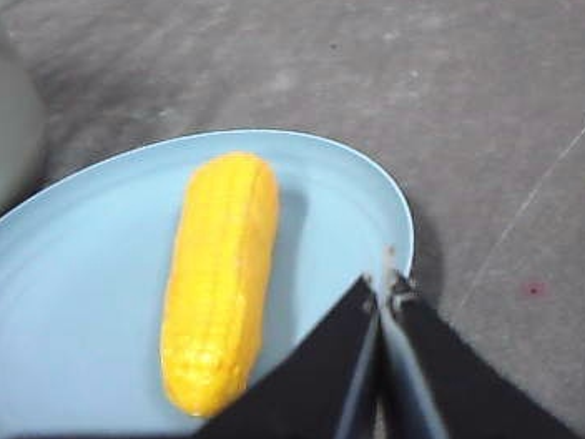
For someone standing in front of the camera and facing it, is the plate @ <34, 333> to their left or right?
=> Right.
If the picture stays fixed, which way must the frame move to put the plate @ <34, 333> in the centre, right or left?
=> Left.
